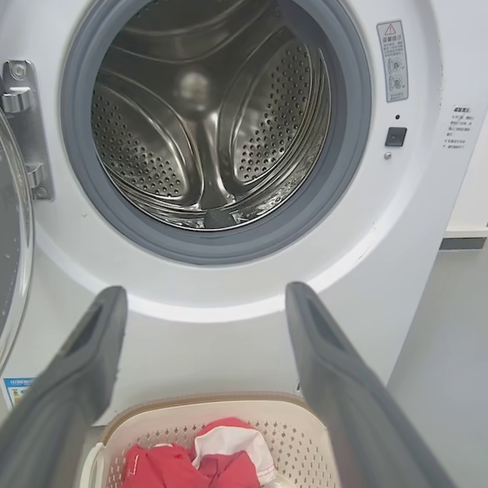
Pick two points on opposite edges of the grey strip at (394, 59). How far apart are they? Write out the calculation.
Real span ≈ 8.3 cm
Edge pixels: (389, 21), (400, 101)
Span in pixels = √((400 - 389)² + (101 - 21)²) = 81 px
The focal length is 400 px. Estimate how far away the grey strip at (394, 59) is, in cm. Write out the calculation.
Depth = focal length · real span / span in pixels = 400 · 8.3 / 81 = 41.0 cm
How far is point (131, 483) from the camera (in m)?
0.469
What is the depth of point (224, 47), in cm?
73.5
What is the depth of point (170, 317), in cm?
54.2
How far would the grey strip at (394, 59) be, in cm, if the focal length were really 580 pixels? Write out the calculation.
Depth = focal length · real span / span in pixels = 580 · 8.3 / 81 = 59.4 cm
